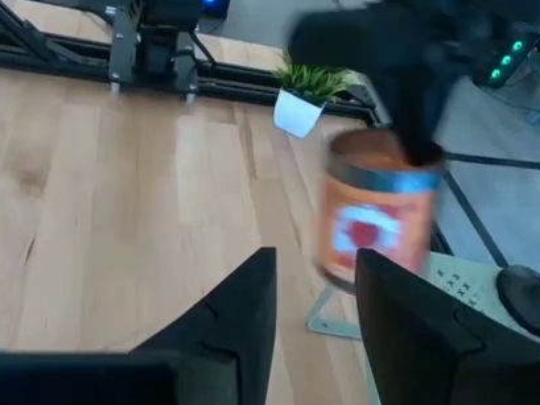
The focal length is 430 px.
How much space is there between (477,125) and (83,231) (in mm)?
2826

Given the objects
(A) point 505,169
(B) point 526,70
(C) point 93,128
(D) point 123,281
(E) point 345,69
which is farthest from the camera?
(B) point 526,70

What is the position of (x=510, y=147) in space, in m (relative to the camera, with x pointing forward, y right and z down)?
(2.689, 1.536, -0.355)

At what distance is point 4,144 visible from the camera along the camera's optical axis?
487 mm

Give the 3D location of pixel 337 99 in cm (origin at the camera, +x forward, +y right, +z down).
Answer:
(74.1, 11.7, -17.9)

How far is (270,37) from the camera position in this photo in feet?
8.98

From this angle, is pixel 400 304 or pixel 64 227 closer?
pixel 400 304

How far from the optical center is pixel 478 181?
90.85 inches

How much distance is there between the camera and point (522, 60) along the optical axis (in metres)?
3.12

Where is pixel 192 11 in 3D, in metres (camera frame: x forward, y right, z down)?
(0.544, -0.100, -0.245)

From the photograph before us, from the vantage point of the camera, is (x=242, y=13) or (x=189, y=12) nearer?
(x=189, y=12)

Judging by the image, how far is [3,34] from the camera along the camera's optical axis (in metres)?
0.58

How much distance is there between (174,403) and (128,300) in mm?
405

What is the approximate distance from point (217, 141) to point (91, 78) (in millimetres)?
197

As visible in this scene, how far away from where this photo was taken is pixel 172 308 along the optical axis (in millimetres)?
419

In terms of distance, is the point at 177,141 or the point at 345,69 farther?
the point at 177,141

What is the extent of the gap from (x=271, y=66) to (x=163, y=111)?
249 mm

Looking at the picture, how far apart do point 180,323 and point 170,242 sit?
41.2 cm

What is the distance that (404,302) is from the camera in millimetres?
76

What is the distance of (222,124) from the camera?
626 mm

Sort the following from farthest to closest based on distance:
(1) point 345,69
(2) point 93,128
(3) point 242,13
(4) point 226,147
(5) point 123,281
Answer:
(3) point 242,13 > (4) point 226,147 > (2) point 93,128 > (5) point 123,281 > (1) point 345,69

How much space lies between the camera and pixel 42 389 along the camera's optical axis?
34 millimetres

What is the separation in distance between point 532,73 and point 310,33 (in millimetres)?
3925
